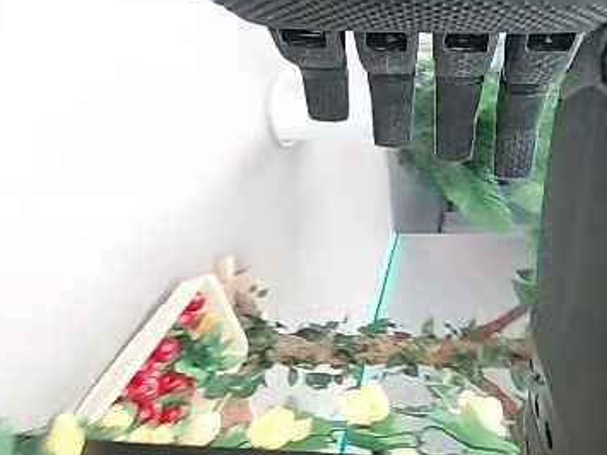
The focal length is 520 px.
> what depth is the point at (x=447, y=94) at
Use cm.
Looks like 14.3 centimeters.
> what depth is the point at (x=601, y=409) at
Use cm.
Looks like 7.0 centimeters.
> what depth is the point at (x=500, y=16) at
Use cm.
Looks like 6.9 centimeters.
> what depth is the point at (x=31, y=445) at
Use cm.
Looks like 40.3 centimeters.
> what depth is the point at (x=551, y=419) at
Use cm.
Looks like 9.1 centimeters.
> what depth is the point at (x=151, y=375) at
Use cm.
Looks like 116.5 centimeters.
